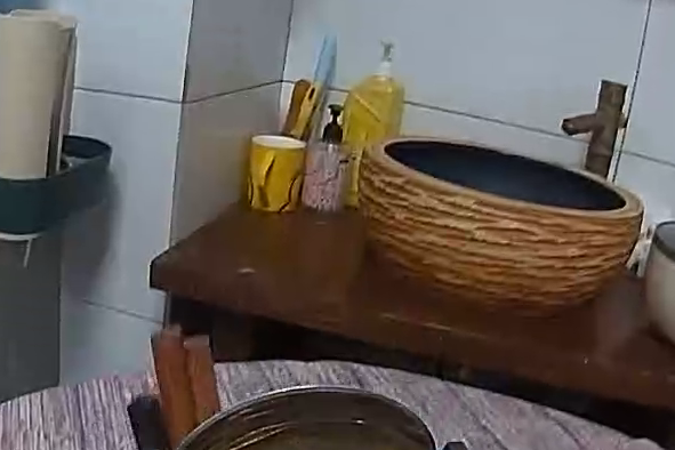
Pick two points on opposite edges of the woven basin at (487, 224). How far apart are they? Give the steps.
Real size ≈ 34.0 cm
Edge pixels: (360, 192), (625, 261)
Size in pixels = sqrt((625 - 360)^2 + (261 - 192)^2) = 274 px
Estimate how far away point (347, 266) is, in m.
0.896
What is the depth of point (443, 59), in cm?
109.9
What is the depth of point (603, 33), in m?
1.016
